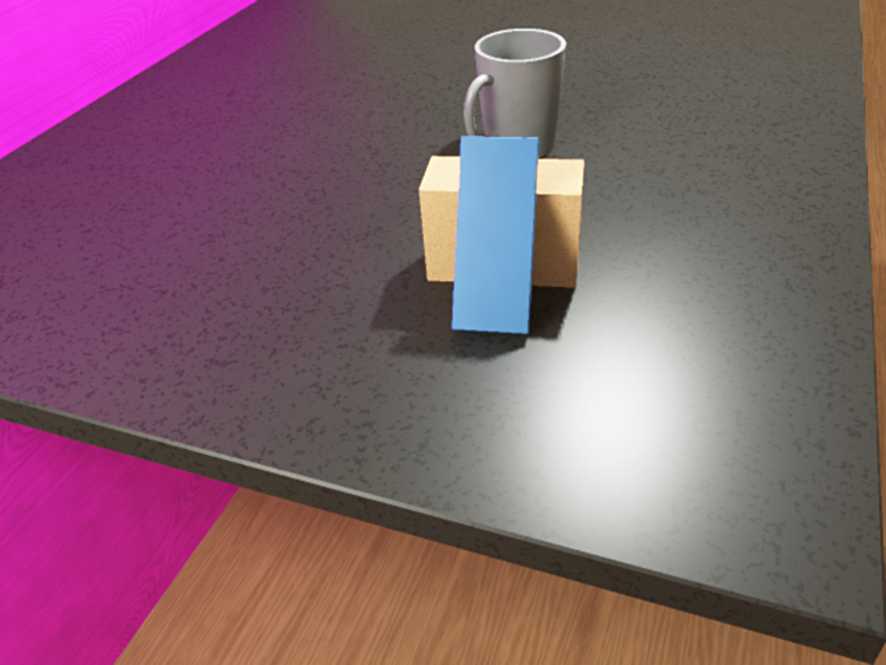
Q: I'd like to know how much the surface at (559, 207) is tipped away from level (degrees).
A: 90 degrees
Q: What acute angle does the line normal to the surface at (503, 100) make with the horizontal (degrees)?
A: 4 degrees
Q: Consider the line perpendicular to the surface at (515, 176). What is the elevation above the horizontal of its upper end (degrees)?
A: 35 degrees
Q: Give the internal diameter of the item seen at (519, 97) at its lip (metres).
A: 0.080 meters
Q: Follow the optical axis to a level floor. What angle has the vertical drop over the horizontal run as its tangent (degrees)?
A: 39 degrees
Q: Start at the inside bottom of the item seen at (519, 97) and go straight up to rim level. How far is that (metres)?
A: 0.100 meters
